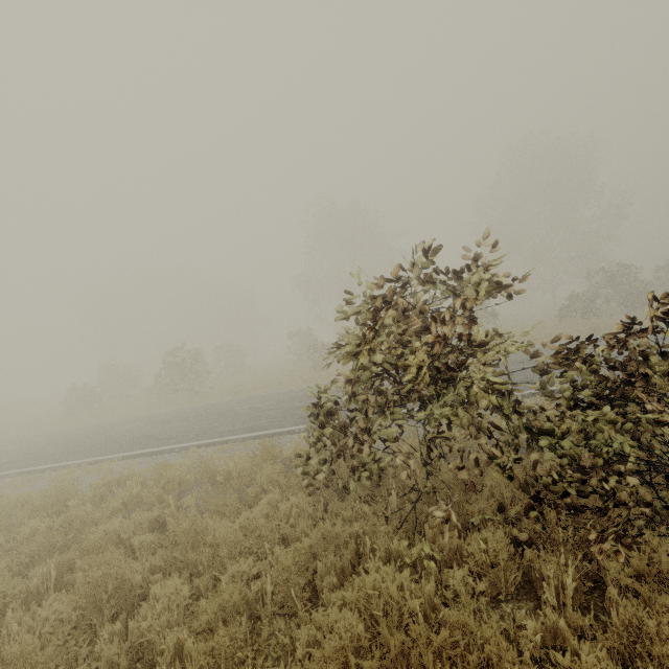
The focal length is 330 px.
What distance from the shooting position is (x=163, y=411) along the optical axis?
57.9 ft

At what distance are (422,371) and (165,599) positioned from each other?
359 centimetres

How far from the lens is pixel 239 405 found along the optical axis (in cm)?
1446

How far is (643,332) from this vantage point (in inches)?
120

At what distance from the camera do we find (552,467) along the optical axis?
3592 mm

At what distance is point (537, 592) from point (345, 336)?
3570 mm

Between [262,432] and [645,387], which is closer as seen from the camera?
[645,387]

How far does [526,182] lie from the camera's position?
33.7 metres

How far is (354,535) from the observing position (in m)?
4.34

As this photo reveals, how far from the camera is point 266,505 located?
5.35 m

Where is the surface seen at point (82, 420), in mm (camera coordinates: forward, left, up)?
(21562, 16273, -5559)

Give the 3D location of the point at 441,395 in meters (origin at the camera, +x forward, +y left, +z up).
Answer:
(3.65, -1.17, -0.67)

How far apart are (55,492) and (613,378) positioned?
9.88 meters

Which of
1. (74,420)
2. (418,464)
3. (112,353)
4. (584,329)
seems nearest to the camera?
(418,464)

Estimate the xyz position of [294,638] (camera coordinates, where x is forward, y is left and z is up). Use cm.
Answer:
(319, 38, -290)

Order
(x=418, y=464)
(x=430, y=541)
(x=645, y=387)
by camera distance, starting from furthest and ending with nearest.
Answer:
(x=418, y=464), (x=430, y=541), (x=645, y=387)

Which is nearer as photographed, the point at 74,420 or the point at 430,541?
the point at 430,541

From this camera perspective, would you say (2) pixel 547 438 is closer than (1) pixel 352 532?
Yes

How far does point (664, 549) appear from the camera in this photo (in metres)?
3.22
